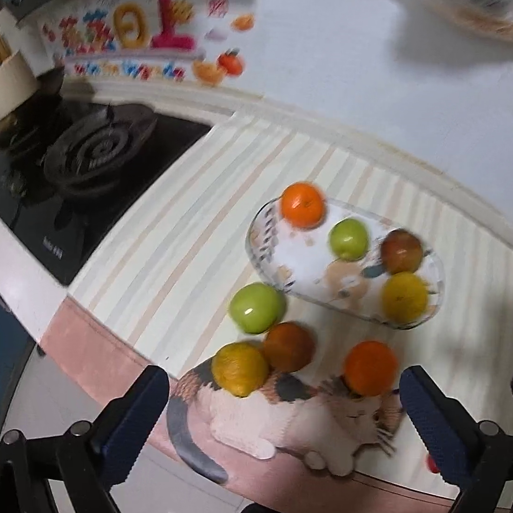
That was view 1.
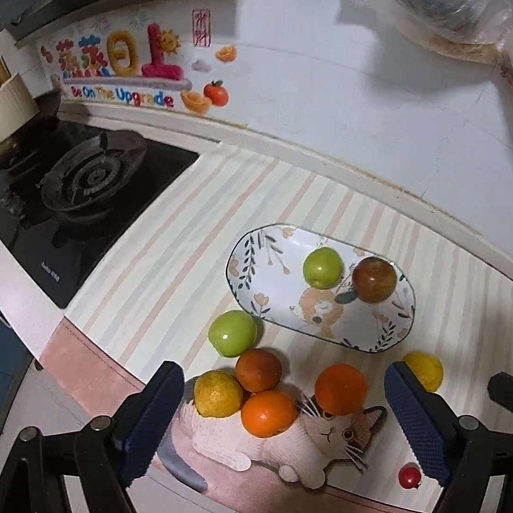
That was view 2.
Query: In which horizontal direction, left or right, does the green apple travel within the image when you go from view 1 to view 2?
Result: left
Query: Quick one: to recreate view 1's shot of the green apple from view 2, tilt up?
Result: no
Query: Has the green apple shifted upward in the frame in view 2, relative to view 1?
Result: no
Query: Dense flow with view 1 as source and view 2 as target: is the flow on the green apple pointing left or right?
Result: left
